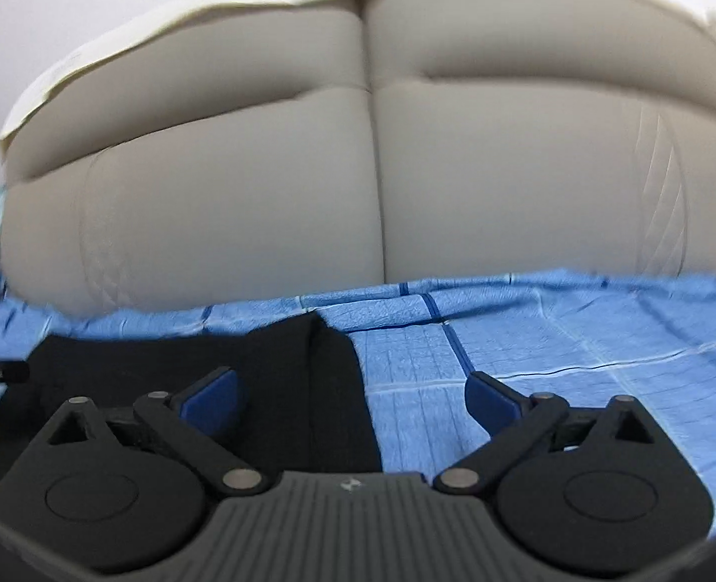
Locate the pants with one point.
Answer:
[277,372]

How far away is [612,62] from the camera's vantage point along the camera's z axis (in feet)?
1.06

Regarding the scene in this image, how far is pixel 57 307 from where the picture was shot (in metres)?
0.42

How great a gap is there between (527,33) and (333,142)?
0.28 metres

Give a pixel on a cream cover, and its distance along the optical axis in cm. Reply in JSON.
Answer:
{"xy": [156, 38], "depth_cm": 36.2}

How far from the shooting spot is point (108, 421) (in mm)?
74

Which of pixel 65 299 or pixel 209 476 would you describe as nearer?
pixel 209 476

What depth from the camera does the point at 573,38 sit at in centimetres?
32.2

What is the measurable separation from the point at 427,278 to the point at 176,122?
364 mm

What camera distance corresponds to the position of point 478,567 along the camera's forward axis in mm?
37

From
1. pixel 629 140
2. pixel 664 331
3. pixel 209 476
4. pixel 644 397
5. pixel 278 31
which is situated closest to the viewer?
pixel 209 476

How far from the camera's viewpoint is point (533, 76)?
35.3 cm

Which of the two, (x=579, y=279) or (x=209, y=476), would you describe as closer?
(x=209, y=476)

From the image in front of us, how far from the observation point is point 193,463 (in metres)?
0.06

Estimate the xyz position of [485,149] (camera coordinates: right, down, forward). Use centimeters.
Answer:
(13.5, -14.8, 35.8)

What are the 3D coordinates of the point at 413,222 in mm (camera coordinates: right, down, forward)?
(58, -72, 385)

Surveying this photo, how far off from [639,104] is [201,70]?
553mm

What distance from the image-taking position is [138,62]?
1.210 ft

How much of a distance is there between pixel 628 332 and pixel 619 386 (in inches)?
3.18
